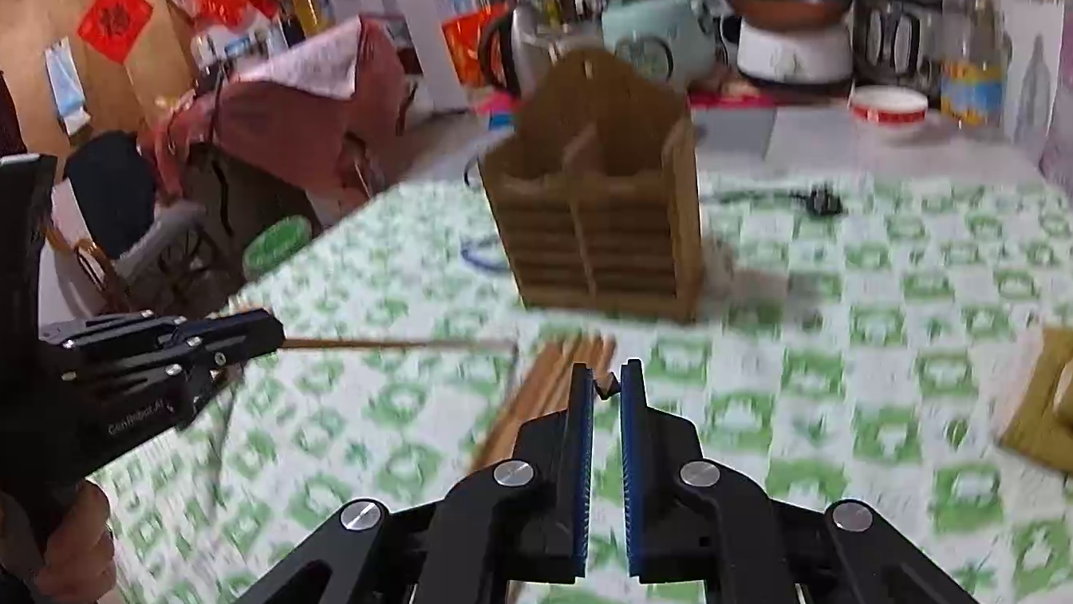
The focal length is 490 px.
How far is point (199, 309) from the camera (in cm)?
150.7
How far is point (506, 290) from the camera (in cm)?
43.4
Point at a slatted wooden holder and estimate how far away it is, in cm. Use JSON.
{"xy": [591, 183], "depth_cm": 32.2}
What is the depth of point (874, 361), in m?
0.283
